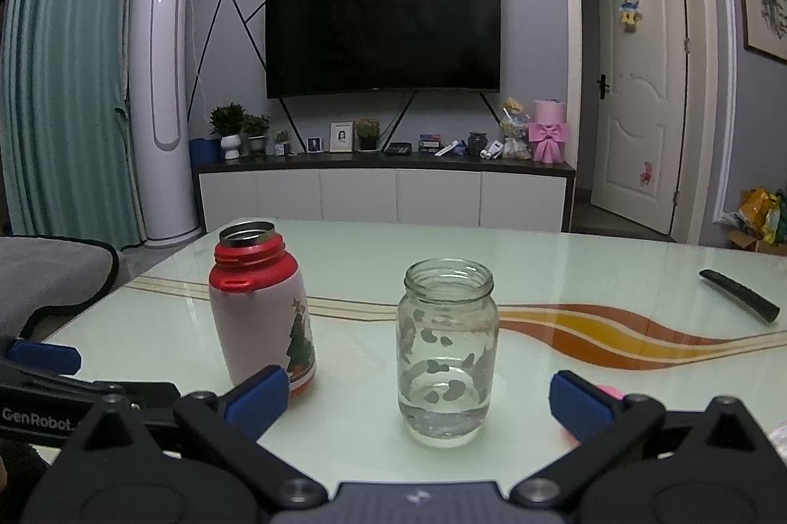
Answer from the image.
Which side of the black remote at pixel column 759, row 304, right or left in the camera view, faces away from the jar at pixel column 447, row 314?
right

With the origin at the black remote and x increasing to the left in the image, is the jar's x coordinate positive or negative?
positive

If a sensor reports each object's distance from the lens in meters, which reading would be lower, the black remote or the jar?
the jar

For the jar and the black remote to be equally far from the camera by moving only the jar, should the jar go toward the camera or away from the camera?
away from the camera

